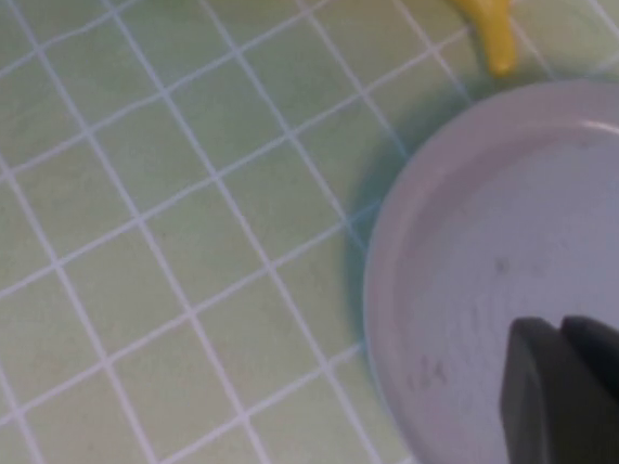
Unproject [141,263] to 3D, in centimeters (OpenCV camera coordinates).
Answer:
(-7.7, 1.5, 30.1)

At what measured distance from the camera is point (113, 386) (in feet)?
0.941

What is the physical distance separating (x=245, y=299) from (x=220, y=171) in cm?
6.3

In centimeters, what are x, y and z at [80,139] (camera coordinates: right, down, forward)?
(-10.9, -4.4, 31.8)

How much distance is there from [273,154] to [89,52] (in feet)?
0.347

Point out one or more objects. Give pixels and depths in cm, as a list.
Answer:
- grey-blue plate [528, 245]: 30.1 cm

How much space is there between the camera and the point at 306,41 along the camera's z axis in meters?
0.331

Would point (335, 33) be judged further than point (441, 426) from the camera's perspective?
Yes

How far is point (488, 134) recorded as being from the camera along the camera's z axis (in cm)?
30.7

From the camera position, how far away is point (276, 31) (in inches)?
13.10

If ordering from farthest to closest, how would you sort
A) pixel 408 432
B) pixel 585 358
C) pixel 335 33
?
pixel 335 33
pixel 408 432
pixel 585 358

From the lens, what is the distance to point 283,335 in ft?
0.960

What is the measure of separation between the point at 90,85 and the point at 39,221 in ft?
0.235

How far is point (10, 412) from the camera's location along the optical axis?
0.933 feet

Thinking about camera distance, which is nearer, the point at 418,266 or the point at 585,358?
the point at 585,358

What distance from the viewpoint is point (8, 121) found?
0.320 m

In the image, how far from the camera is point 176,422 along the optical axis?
283mm

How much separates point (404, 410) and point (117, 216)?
15.7 centimetres
